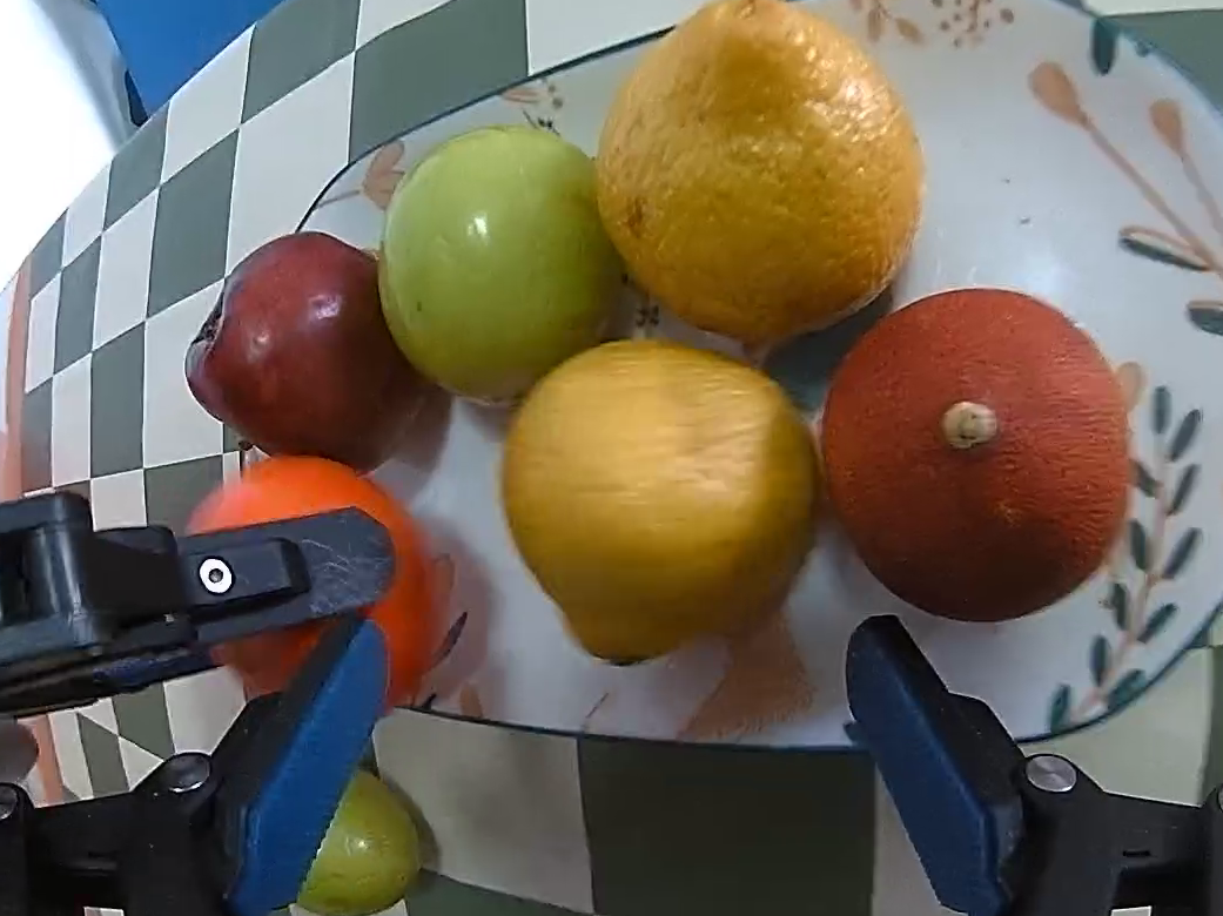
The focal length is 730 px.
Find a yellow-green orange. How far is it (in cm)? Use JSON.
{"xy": [660, 498], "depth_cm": 10.8}
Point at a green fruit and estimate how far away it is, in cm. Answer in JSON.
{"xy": [360, 857], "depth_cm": 17.3}
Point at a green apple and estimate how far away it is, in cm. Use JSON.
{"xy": [497, 263], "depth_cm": 13.4}
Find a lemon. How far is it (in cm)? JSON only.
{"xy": [754, 162], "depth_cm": 10.0}
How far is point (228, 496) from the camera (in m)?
0.146
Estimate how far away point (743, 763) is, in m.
0.159
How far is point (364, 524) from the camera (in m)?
0.127
